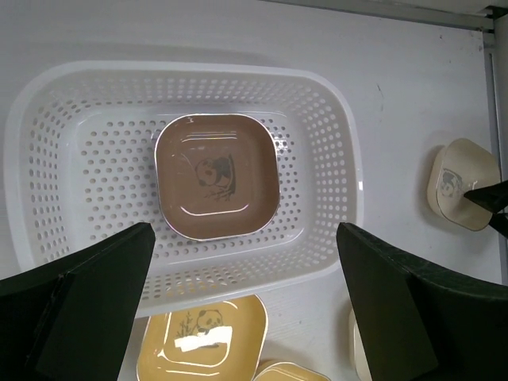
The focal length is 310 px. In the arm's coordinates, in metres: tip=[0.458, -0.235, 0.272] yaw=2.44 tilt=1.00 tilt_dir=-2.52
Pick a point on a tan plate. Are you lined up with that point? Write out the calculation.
Tan plate: pixel (217, 175)
Where the gripper would land, going straight down: (183, 221)
Error right in the image ≈ 0.041 m
Error up in the image ≈ 0.055 m
Image right, in the arm's axes = (cos(yaw), sin(yaw)) = (cos(2.44), sin(2.44)) = (-0.764, 0.645)
Image up, in the arm's axes = (-sin(yaw), cos(yaw)) = (-0.645, -0.764)
Move = error right × image right + error up × image up = 0.041 × (-0.764, 0.645) + 0.055 × (-0.645, -0.764) = (-0.067, -0.016) m
Target = tip + move = (0.458, -0.235) + (-0.067, -0.016) = (0.391, -0.251) m
Length of the move = √((-0.067)² + (-0.016)²) = 0.069 m
Lined up (within 0.02 m)? 0.069 ≥ 0.02, so no
